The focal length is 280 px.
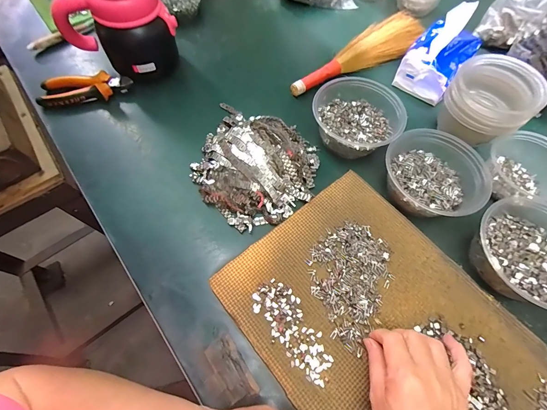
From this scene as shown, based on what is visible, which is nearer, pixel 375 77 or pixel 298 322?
pixel 298 322

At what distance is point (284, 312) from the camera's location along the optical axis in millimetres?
334

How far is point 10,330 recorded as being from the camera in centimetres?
103.7

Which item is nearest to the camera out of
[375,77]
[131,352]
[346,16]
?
[375,77]

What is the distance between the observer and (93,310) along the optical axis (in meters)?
1.10

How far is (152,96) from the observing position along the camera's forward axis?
20.00 inches

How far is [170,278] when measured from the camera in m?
0.36

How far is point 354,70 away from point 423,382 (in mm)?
500

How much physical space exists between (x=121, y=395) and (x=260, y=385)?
0.15 meters

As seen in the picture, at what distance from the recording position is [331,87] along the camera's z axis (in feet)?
1.42

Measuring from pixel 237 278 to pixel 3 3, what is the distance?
765 millimetres

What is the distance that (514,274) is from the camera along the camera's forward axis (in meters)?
0.33

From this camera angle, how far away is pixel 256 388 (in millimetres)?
308

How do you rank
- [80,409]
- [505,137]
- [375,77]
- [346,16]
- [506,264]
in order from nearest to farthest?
[80,409] → [506,264] → [505,137] → [375,77] → [346,16]

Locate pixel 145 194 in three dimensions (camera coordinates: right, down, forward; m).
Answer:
(-0.187, -0.015, 0.411)

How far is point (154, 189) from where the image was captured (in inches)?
16.40

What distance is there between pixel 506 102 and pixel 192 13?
58.8 centimetres

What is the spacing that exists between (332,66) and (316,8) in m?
0.22

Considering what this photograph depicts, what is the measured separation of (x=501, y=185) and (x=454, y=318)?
21.8 centimetres

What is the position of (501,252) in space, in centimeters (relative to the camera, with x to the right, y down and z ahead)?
(27.3, 5.7, 34.1)

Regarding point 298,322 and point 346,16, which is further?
point 346,16

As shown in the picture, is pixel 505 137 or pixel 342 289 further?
pixel 505 137

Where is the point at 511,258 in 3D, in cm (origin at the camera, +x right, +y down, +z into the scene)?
(28.6, 6.4, 34.3)
